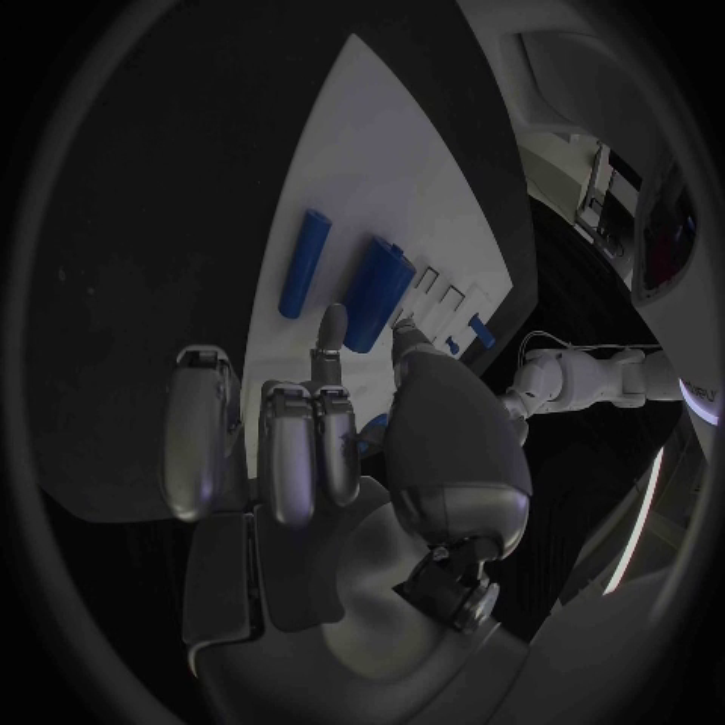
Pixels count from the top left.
Q1. Find the slimmer blue peg. Give the pixel, then the depth in mm.
A1. x=302, y=265, 100 millimetres

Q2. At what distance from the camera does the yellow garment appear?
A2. This image doesn't seem to have a yellow garment in it.

Q3. Where in the image do you see a thick blue cylinder, and how far from the camera (in mm)?
A3. x=379, y=292, 121 millimetres

Q4. whats closer to the camera the point at x=203, y=243 or the point at x=351, y=249
A4. It looks like the point at x=203, y=243 is nearer.

Q5. Need depth of the point at x=308, y=218 from the camera.
A5. Its depth is about 89 millimetres.

